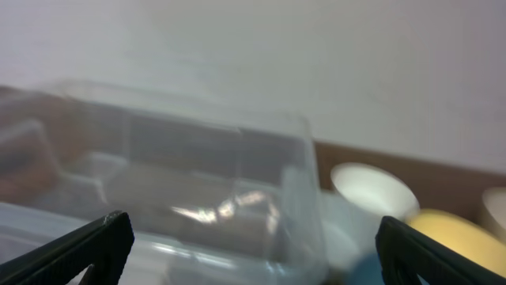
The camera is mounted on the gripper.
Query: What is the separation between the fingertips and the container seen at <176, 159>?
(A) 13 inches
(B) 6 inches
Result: A
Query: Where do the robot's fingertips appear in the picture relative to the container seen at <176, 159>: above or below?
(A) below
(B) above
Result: A
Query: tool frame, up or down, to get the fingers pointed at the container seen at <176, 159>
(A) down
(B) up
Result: A
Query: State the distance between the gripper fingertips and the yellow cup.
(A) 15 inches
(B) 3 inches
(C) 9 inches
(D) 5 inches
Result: A
